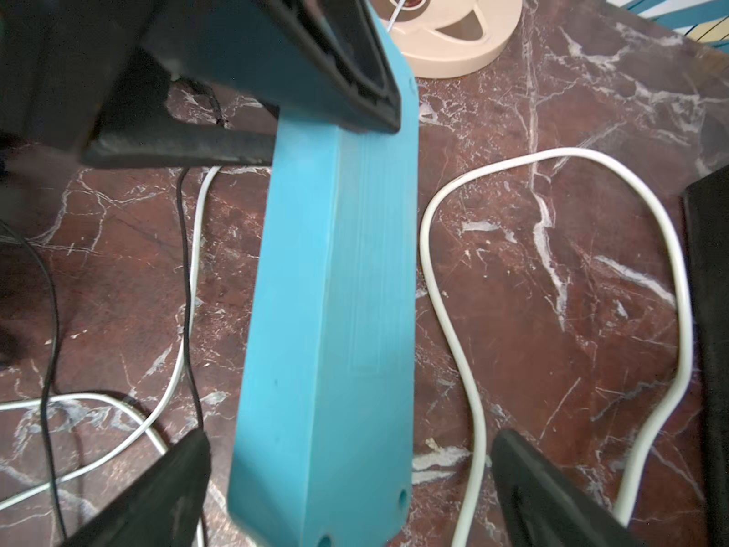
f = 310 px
Operator: Length of the straight line joining point (668, 227) and the light-blue power strip seen at (327, 308) in cm?
Robot: 34.9 centimeters
Operator: In this image, which is closer: point (454, 173) or the light-blue power strip seen at (327, 308)?
Robot: the light-blue power strip seen at (327, 308)
Operator: What's the depth of point (668, 227) in this frame in cm?
Robot: 28.7 centimeters
Operator: What's the distance from my viewpoint to point (340, 349) in cm?
Robot: 8.8 centimeters
Operator: How far does the camera sit from point (108, 419) in cm?
Robot: 18.9 centimeters
Operator: How far do you reckon point (454, 173) is from point (134, 155) in cm?
Robot: 25.1 centimeters
Operator: which one is more distant point (134, 155) or point (150, 359)
Robot: point (150, 359)
